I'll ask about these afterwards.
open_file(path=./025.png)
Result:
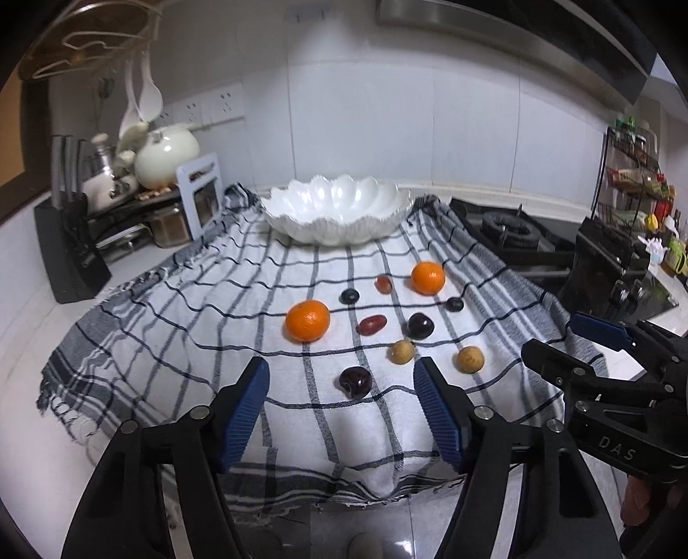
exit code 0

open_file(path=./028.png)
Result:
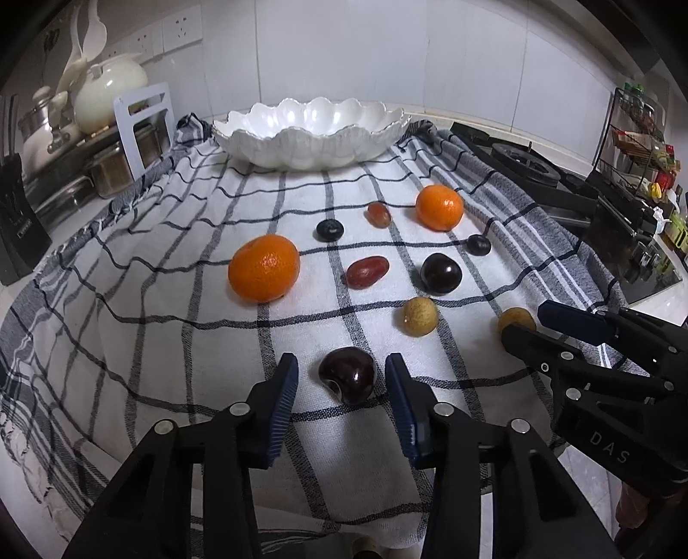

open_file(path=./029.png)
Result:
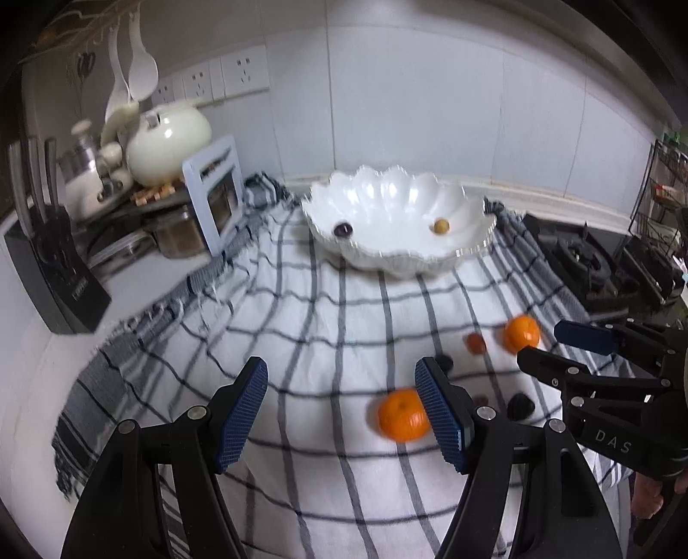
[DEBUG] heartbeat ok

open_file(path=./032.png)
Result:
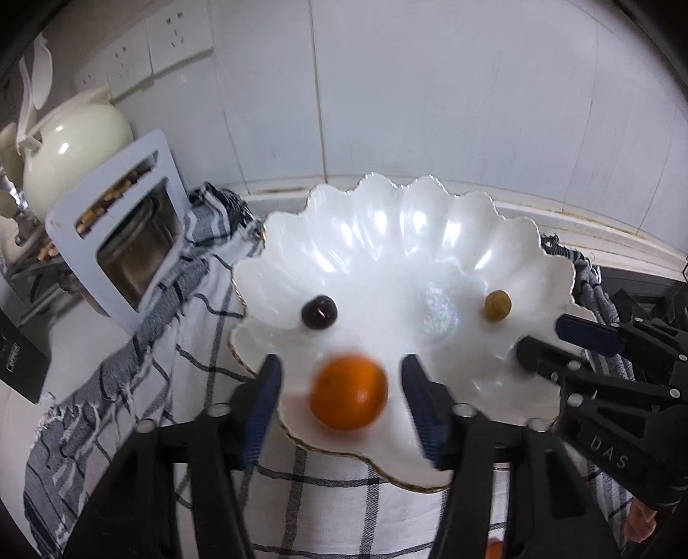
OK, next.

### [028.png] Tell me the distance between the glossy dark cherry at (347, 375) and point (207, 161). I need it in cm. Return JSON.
{"value_cm": 42.4}

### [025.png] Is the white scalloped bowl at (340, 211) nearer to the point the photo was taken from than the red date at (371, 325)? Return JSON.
{"value": false}

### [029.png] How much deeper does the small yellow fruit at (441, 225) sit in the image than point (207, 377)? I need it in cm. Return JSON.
{"value_cm": 14.5}

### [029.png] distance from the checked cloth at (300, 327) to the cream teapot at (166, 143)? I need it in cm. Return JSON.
{"value_cm": 33.0}

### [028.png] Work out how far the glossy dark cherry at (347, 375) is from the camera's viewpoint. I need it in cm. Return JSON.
{"value_cm": 11.6}

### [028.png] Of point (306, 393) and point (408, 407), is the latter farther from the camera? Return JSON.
{"value": false}

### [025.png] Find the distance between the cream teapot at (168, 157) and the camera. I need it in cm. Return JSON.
{"value_cm": 39.4}

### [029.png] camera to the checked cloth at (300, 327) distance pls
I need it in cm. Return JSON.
{"value_cm": 28.7}

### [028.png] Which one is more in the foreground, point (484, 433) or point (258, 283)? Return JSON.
{"value": "point (484, 433)"}

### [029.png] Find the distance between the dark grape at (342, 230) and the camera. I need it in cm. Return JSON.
{"value_cm": 38.0}

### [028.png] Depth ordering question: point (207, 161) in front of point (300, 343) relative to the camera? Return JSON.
{"value": false}

